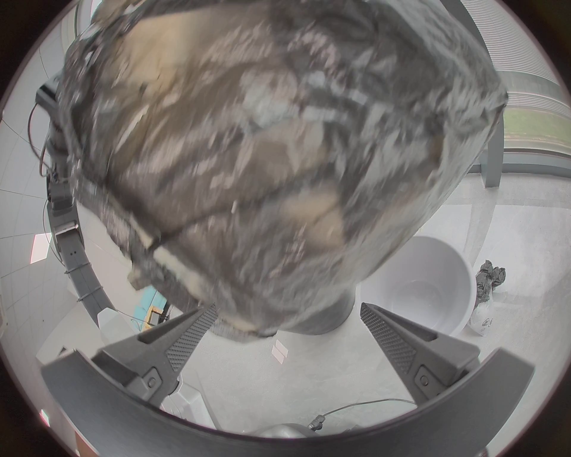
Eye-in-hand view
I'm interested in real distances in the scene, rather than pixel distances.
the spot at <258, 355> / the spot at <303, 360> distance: 0.258 metres
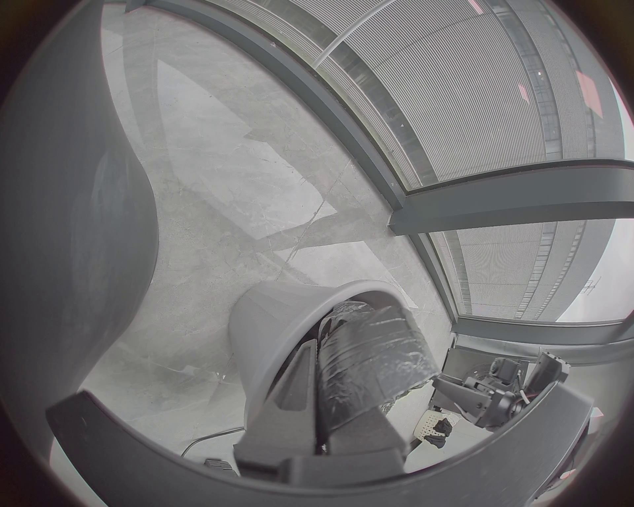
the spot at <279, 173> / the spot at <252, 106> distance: 0.186 metres
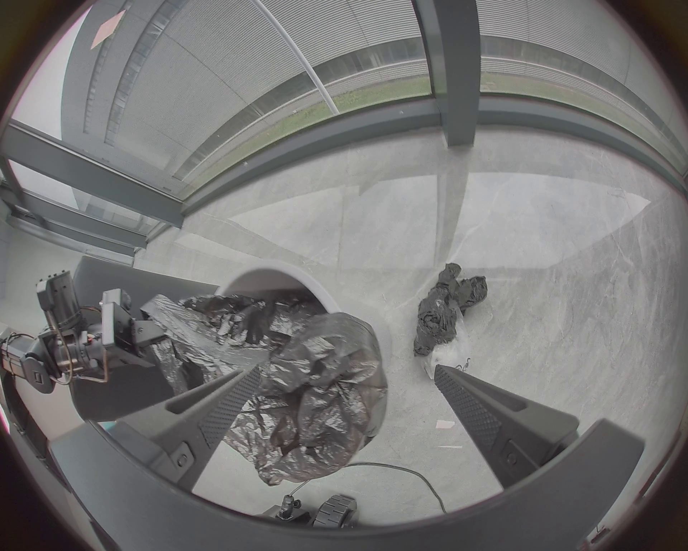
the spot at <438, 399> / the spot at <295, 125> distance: 0.829 metres
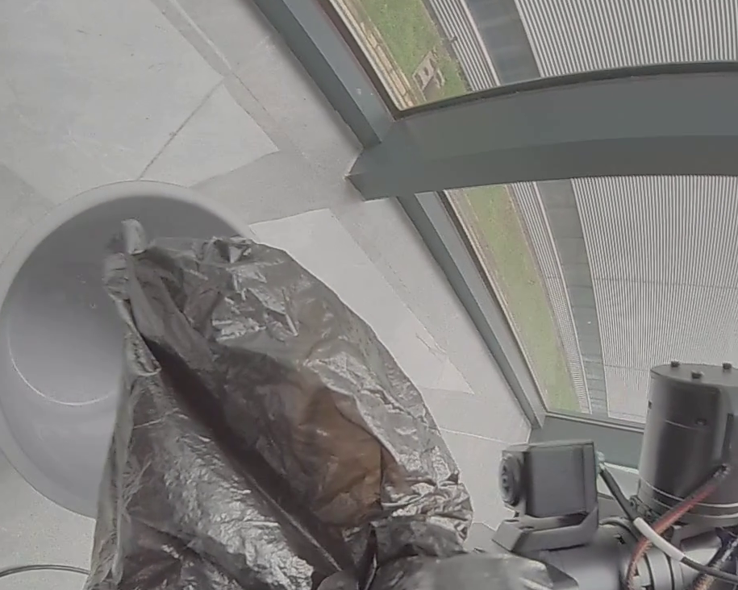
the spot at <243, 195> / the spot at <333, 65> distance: 0.295 metres
